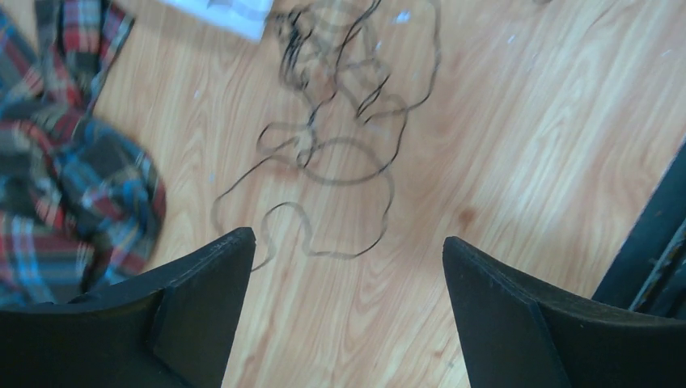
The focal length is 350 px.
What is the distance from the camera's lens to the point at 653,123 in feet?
0.82

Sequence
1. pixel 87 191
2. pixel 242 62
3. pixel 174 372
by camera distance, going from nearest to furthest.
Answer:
pixel 174 372
pixel 242 62
pixel 87 191

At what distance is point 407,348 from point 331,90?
0.812 feet

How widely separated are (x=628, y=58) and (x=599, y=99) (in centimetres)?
3.2

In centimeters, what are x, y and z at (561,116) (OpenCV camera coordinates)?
(16.3, -6.2, 26.5)

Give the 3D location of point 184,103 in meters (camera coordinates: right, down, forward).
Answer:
(-0.164, -0.094, 0.347)

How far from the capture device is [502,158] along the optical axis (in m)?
0.28

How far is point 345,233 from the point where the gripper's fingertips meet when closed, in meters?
0.18

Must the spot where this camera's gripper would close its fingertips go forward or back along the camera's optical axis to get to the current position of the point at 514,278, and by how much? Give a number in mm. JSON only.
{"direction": "back", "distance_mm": 52}

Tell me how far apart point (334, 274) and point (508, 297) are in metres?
0.26

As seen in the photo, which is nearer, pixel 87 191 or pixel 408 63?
pixel 408 63

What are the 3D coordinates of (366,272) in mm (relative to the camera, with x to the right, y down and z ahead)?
(16, 70, 326)

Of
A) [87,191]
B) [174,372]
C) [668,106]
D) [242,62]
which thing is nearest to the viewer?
[174,372]

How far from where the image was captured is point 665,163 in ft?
0.83

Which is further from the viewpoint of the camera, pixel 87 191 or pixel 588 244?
pixel 87 191

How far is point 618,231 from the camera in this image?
0.878 ft

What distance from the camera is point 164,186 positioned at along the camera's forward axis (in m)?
0.37

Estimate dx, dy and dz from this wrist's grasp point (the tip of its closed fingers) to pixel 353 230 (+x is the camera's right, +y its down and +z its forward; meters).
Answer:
(0.004, 0.012, 0.173)

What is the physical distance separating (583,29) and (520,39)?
4.3cm

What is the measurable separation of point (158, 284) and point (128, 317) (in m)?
0.02

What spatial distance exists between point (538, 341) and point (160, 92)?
0.39m

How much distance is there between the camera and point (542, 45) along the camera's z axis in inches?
10.29

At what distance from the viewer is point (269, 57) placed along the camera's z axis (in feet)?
1.04

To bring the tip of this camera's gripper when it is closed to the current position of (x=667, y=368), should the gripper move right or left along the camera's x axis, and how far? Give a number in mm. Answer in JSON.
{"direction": "right", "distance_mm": 45}

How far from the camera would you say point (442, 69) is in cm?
28.2

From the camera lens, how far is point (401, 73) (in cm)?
29.0

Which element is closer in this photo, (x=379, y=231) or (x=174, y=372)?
(x=174, y=372)
